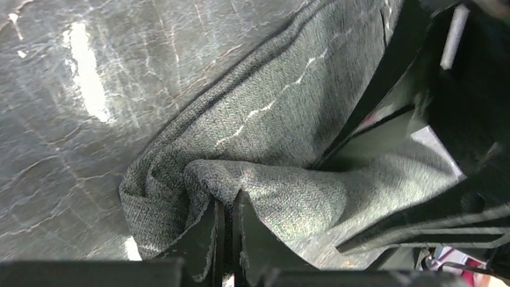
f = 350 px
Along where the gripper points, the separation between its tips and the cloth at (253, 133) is 3.5 cm.
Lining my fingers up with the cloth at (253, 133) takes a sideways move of 1.1 cm to the right.
